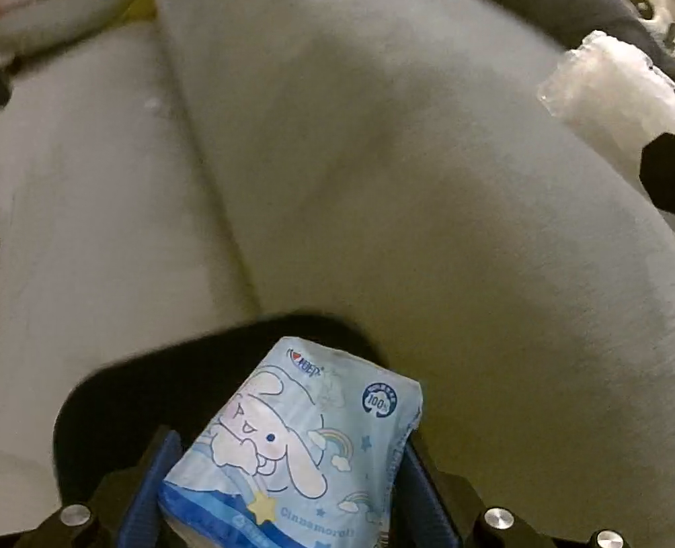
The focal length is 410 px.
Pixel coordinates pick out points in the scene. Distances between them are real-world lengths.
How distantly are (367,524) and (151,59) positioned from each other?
109.0 centimetres

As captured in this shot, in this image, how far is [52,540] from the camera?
2.07 inches

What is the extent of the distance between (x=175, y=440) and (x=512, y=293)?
0.516 feet

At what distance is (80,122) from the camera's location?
693 millimetres

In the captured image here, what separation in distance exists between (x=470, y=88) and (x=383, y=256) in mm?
120

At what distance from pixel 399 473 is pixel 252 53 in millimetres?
427

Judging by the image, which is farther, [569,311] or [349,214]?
[349,214]

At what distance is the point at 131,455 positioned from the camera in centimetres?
19.3

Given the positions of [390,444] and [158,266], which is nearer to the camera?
[390,444]

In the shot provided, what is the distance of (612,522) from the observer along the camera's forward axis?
0.128m

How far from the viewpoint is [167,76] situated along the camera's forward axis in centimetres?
83.1

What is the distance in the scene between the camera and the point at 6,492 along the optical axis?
13.26 inches

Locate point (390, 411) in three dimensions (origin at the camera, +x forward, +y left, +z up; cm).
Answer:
(11.8, -1.6, -4.1)

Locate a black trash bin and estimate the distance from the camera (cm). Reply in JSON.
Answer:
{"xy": [128, 395], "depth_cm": 21.0}

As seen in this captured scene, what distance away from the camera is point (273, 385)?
121 millimetres

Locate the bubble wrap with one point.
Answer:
(625, 93)

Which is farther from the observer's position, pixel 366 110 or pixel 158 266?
pixel 158 266

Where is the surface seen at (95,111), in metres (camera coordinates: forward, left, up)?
(0.718, 0.490, 0.363)

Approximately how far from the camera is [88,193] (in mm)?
603

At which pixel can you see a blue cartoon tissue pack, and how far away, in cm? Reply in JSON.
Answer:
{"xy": [289, 483], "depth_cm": 9.7}
